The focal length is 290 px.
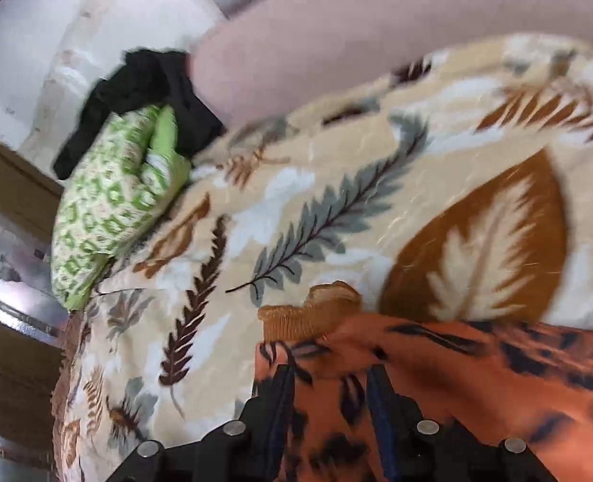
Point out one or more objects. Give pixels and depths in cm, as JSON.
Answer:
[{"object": "black cloth", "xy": [141, 97], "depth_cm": 45.4}]

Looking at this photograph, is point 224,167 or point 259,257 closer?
point 259,257

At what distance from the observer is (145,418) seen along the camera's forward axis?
10.47 inches

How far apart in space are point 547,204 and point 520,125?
3.56 inches

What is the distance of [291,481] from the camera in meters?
0.104

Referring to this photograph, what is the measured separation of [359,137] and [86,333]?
27.18 inches

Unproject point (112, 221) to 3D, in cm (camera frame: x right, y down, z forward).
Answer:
(-31.2, -4.6, 42.7)

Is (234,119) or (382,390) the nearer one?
(382,390)

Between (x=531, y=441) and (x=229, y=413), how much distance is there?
0.218 metres

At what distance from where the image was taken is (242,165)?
396 mm

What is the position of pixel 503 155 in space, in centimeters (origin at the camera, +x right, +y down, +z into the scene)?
(15.9, -7.7, 18.4)

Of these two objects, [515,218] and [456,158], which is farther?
[456,158]

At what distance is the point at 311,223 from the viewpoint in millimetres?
263

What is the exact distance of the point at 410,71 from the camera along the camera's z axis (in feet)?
0.961

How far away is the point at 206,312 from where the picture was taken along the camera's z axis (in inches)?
11.52

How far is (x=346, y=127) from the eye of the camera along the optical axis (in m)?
0.306

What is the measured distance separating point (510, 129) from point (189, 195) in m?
0.451

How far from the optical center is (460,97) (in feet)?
0.778
